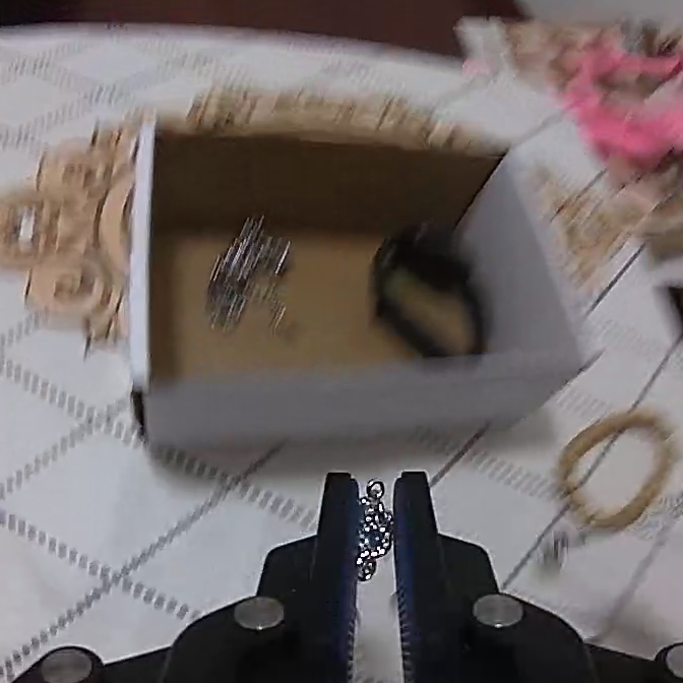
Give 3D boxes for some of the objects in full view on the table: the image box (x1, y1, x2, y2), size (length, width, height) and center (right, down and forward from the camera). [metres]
open cardboard box: [129, 123, 588, 445], [0.183, 0.130, 0.070], [0.002, -0.025, 0.271] m

